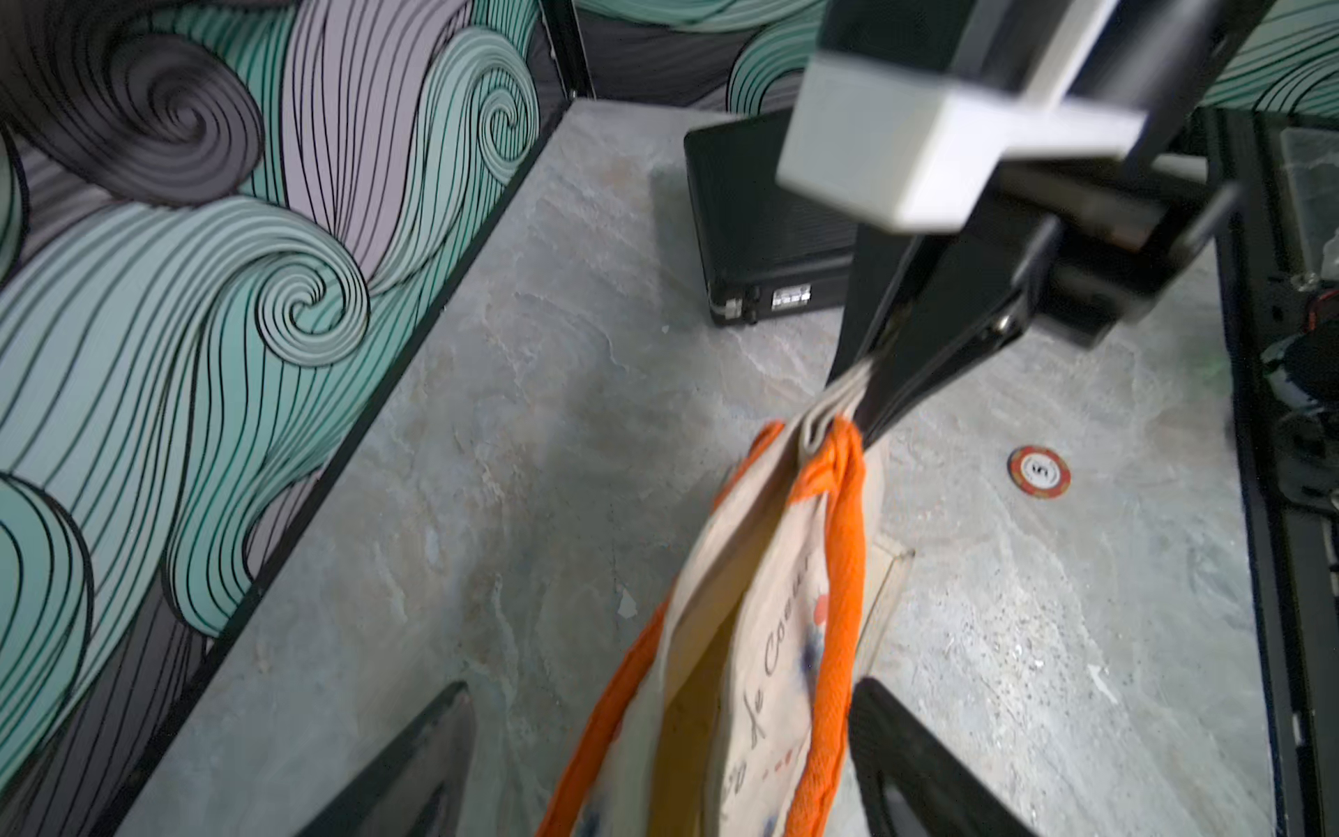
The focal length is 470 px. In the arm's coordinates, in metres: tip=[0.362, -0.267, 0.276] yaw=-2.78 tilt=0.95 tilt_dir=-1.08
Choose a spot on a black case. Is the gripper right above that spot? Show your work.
Black case: pixel (774, 242)
Going straight down, the gripper lands at: (731, 682)
Offset right in the picture ~ 0.063 m
Offset up in the picture ~ 0.319 m
Picture right, in the arm's axes = (cos(yaw), sin(yaw)) = (cos(-2.78), sin(-2.78)) = (-0.935, -0.354)
Picture up, in the arm's axes = (-sin(yaw), cos(yaw)) = (0.354, -0.935)
Move = offset right * picture right + offset up * picture up = 0.063 * (-0.935, -0.354) + 0.319 * (0.354, -0.935) = (0.054, -0.321) m
New position = tip + move = (0.362, -0.267) + (0.054, -0.321) = (0.416, -0.588) m
Distance to move = sqrt(0.054**2 + (-0.321)**2) = 0.326 m
Lined up (within 0.02 m)? 0.326 >= 0.02, so no
